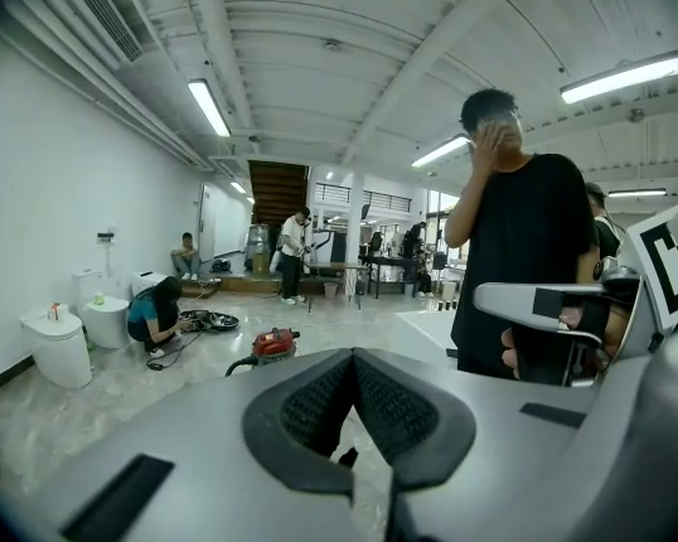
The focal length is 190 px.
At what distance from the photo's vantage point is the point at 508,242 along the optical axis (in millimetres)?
475

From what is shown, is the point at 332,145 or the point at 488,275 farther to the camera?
the point at 332,145

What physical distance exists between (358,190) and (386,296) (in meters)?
2.334

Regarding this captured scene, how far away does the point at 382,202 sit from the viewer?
4.737 m

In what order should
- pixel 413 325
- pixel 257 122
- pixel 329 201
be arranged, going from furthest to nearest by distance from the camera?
1. pixel 329 201
2. pixel 257 122
3. pixel 413 325

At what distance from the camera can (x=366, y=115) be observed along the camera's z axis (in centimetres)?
207.7

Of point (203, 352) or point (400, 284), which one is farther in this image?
point (400, 284)

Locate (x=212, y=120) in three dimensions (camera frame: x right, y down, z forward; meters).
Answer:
(-1.534, -1.736, 1.641)

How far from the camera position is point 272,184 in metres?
4.024

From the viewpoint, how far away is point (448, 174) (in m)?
3.597

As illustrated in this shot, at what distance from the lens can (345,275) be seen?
155.95 inches

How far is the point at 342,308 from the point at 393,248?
2195 mm

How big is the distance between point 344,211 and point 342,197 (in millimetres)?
367

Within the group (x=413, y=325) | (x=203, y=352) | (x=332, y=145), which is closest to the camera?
(x=413, y=325)

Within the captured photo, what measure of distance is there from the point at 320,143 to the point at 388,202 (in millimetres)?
2522

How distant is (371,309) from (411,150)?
9.618 feet

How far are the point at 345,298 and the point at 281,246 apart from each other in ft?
5.243

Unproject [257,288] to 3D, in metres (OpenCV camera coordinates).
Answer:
(-1.529, 0.331, 3.473)

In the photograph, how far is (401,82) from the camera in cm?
129.4

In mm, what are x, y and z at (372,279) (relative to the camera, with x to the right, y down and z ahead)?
(747, 188, 4229)

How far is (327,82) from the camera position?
4.925 ft

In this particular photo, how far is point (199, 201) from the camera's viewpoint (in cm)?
366.1

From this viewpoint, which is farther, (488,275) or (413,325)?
(413,325)
